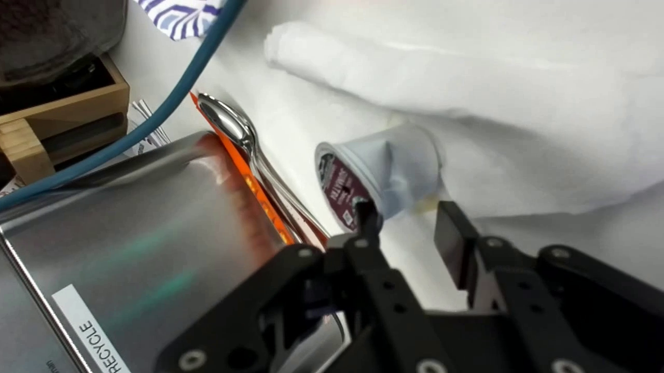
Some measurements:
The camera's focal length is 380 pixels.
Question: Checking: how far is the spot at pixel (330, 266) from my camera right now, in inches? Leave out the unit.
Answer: 4.8

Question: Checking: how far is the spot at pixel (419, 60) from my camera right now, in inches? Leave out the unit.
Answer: 6.0

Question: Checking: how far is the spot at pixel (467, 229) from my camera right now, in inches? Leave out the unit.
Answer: 5.5

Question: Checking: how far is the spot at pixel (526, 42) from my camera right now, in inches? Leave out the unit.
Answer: 5.5

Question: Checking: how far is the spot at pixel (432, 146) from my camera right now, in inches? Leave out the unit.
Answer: 6.8

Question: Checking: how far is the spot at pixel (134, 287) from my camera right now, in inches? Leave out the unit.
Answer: 10.5

